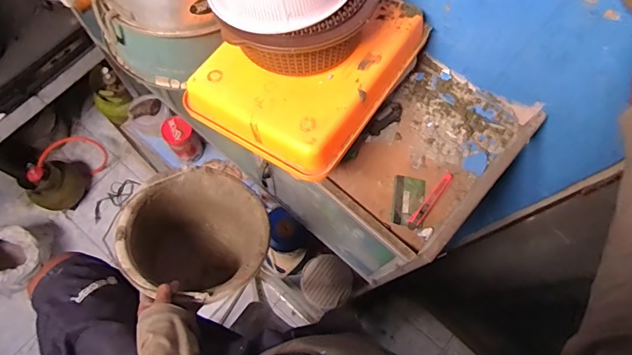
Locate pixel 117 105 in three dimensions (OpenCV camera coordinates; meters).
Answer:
(-0.929, -0.335, 1.955)

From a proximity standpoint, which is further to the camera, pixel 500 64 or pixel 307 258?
pixel 307 258

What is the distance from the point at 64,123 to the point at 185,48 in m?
2.166

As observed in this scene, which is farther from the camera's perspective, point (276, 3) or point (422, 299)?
point (422, 299)

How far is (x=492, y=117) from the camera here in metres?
0.737

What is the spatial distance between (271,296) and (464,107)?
1731 mm

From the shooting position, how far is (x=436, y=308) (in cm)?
213.1

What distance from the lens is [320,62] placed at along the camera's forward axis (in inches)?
23.05

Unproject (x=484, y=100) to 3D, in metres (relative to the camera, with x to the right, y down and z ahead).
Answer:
(0.302, -0.137, 0.747)

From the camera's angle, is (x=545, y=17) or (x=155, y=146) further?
(x=155, y=146)

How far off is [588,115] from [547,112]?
5.9 cm

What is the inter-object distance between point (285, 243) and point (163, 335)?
66.6 centimetres

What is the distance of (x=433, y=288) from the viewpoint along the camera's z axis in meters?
2.149

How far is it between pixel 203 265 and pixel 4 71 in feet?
5.448

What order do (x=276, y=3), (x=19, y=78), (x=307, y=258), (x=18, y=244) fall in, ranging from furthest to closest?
(x=18, y=244) > (x=19, y=78) > (x=307, y=258) > (x=276, y=3)

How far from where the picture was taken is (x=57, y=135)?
96.17 inches

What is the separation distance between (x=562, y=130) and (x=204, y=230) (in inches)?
26.84

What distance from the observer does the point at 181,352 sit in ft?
1.889

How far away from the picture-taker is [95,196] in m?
2.391

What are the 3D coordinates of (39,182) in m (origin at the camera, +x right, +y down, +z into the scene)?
(-1.433, 0.025, 2.165)

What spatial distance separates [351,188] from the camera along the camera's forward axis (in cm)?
69.8

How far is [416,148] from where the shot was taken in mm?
736

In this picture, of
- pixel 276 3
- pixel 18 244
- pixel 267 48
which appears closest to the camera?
pixel 276 3
